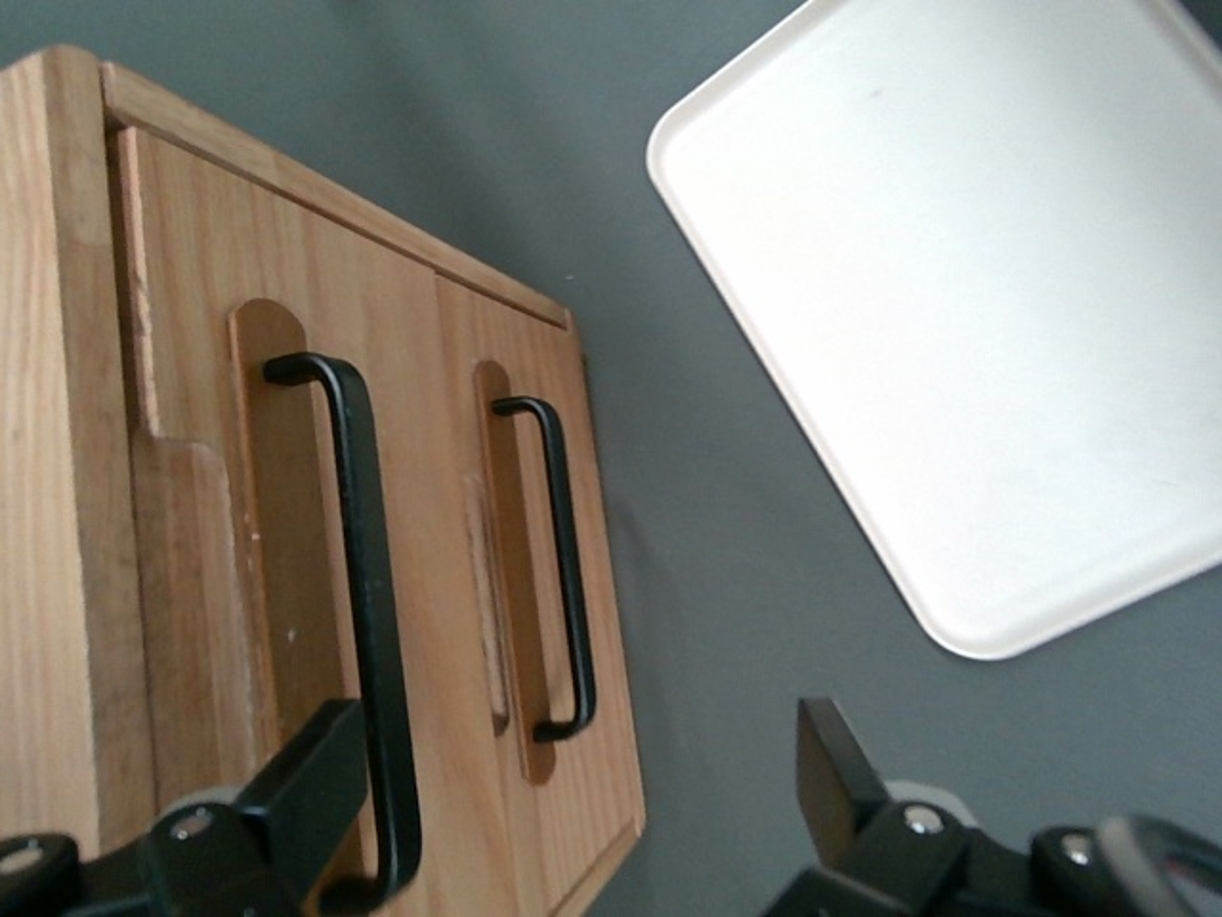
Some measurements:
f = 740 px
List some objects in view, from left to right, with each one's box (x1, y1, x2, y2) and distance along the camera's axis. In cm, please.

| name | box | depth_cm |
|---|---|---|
| wooden cabinet | [0, 50, 643, 917] | 19.3 |
| white plastic tray | [649, 0, 1222, 659] | 40.6 |

